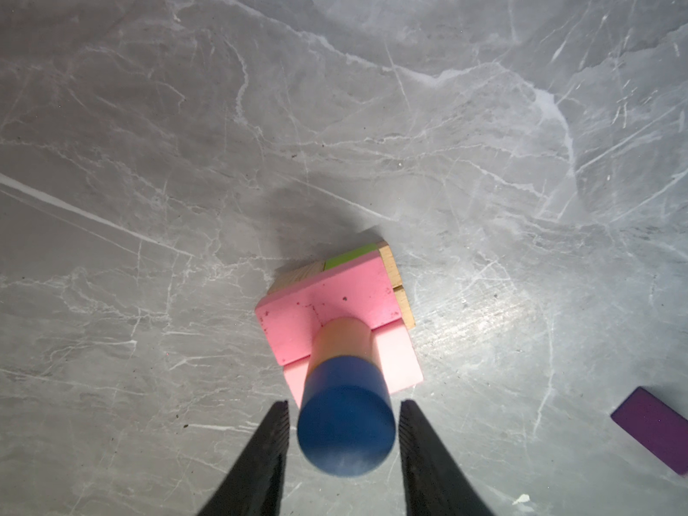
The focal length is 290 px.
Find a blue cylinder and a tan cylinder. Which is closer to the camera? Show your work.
Blue cylinder: pixel (346, 424), depth: about 8.5 cm
Tan cylinder: pixel (341, 337), depth: about 11.0 cm
Comparison: 8.5 < 11.0
Answer: blue cylinder
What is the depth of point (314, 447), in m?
0.087
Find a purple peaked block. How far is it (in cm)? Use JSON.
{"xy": [663, 430], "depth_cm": 19.2}
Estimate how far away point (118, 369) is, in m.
0.196
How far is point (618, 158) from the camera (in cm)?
17.5
